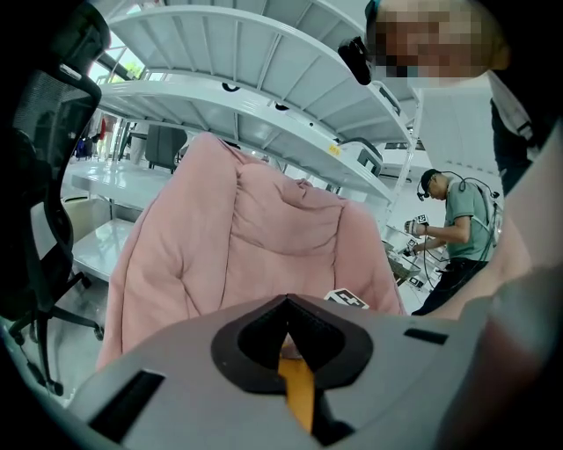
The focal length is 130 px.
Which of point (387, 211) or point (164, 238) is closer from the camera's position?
point (164, 238)

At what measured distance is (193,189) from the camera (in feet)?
0.632

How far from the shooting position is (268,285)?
31.7cm

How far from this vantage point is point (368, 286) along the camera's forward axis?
35.5 cm

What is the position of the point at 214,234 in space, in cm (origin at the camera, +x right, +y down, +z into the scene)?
(-12.6, 1.4, 22.6)

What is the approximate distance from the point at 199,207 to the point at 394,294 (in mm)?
559

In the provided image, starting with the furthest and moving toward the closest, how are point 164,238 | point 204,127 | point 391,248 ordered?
point 391,248 → point 204,127 → point 164,238

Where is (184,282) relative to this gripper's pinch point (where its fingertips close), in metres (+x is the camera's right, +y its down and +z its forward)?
(-0.156, 0.031, 0.053)

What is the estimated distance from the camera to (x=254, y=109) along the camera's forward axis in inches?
12.96

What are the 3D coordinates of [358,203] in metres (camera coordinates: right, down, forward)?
(0.304, -0.093, 0.492)

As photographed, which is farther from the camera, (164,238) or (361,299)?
(361,299)

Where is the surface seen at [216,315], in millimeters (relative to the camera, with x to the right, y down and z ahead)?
(-43, 58, 70)

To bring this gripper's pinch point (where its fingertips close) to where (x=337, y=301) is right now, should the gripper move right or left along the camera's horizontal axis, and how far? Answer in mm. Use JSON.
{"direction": "right", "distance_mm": 85}

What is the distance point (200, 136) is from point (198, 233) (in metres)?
0.222

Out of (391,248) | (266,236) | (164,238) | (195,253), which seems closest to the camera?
(164,238)

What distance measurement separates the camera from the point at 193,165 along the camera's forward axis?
202mm

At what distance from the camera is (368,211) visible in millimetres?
480

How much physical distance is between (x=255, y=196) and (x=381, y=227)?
82.5 centimetres

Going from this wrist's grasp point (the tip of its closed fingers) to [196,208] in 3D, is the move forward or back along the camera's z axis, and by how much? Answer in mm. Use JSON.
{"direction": "forward", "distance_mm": 83}

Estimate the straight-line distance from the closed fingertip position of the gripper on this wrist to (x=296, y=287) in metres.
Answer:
0.274

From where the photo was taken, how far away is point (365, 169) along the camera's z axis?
0.533 meters

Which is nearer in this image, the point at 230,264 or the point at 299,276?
the point at 230,264

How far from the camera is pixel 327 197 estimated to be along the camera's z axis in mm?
412

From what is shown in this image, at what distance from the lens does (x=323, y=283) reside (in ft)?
1.247

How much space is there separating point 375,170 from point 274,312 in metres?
0.971

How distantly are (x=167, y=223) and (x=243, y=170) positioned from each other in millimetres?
213

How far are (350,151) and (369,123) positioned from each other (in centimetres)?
30.1
